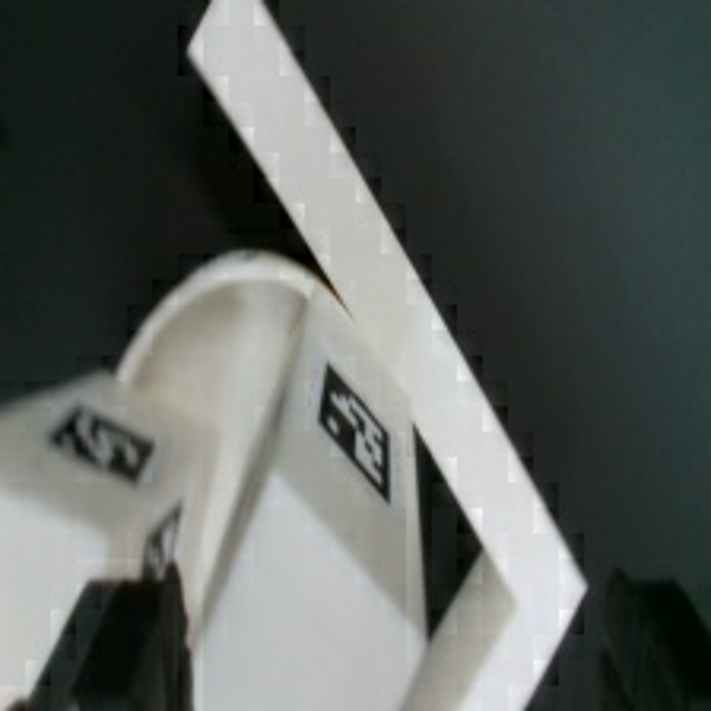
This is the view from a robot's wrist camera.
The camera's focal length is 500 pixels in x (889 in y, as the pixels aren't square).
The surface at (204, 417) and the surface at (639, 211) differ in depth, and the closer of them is the surface at (204, 417).
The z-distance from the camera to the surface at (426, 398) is 16.5 centimeters.
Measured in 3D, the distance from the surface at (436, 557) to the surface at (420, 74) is 10.7 centimeters.
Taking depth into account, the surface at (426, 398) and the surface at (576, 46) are 10.0 centimeters apart.
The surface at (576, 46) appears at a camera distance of 19.2 centimeters.
